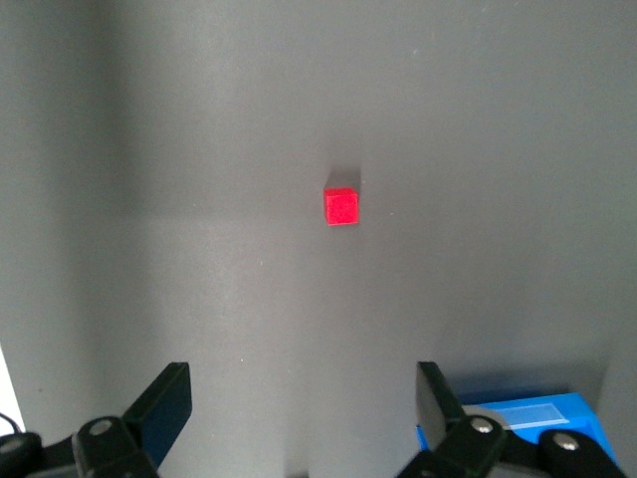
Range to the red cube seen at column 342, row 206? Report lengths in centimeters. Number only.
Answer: 44.0
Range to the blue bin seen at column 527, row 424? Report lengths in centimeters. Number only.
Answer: 54.0
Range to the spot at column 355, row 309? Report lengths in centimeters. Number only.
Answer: 53.6
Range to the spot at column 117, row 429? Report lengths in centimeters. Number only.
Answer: 10.5
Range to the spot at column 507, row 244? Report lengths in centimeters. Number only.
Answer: 52.7
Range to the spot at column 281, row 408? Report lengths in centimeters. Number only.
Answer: 58.5
